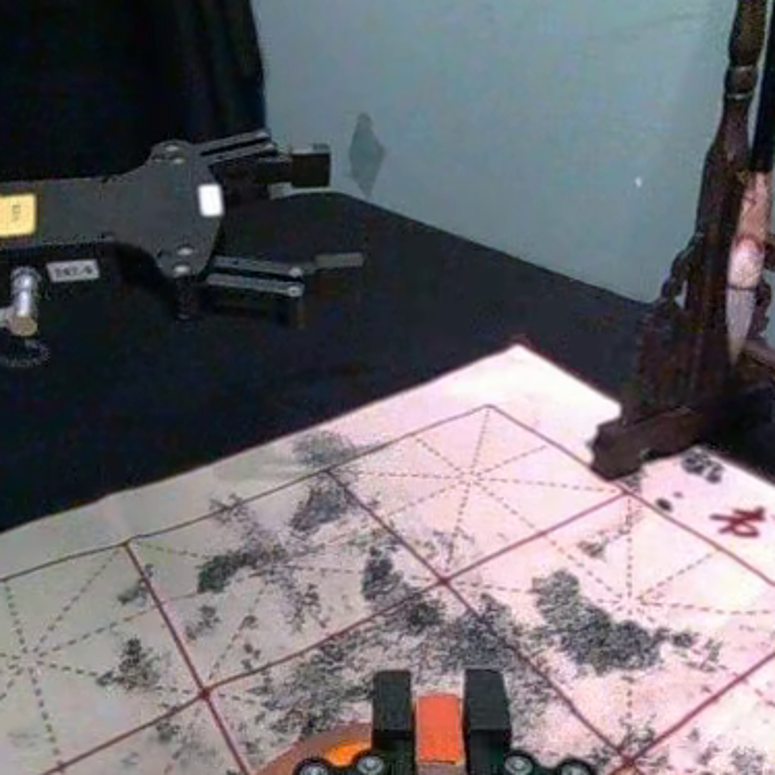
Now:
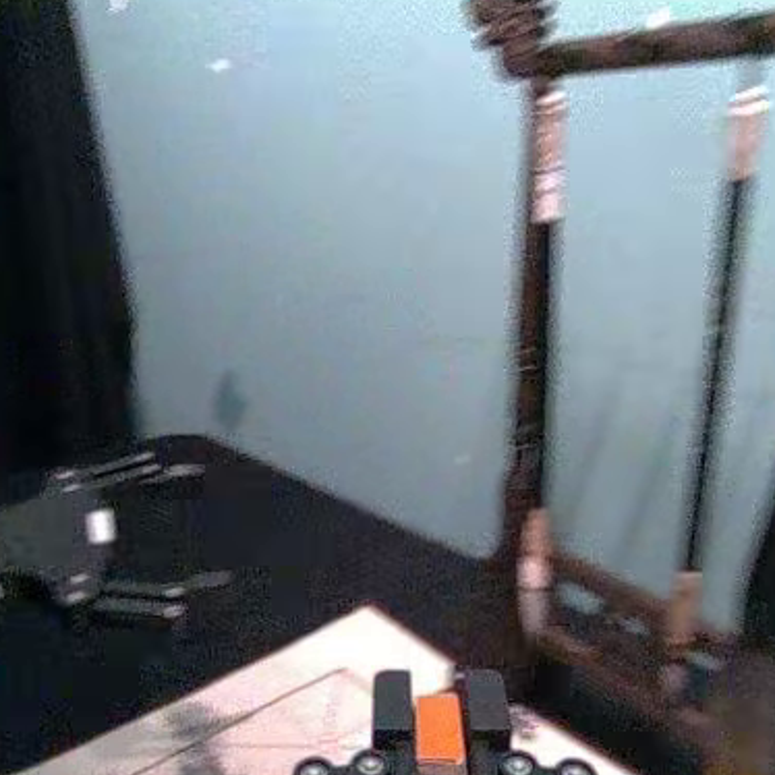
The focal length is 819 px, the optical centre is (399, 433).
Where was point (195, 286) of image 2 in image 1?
[328, 13]
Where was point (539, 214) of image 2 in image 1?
out of view
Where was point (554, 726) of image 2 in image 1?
[746, 467]
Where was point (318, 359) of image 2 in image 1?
[467, 79]
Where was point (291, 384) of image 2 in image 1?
[435, 116]
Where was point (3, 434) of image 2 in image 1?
hidden
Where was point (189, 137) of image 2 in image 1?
out of view
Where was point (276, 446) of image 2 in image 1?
[418, 194]
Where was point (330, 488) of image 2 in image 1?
[478, 236]
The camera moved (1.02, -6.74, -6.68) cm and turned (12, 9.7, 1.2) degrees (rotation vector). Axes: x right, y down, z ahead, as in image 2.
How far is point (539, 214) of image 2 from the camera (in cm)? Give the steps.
Same point in image 1: out of view, so can't triangulate
Depth by eye ~ 34.4 cm
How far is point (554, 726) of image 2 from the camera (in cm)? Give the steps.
Same point in image 1: (746, 467)
Lens distortion: small
Corrected for the turn = (746, 467) rotated by (-12, -9.7, -1.2) degrees = (602, 631)
Shift in y = 631 - 726 = -95 px
Pixels from centre = 631 - 433 = 198 px
Depth = (focal length * move down - pixels from centre * move ahead) / shift = (819 * (-6.74) - 198 * (-6.68)) / (-95) = (-5520.06 - (-1322.64)) / (-95) = -4197.42 / (-95) = 44.2 cm
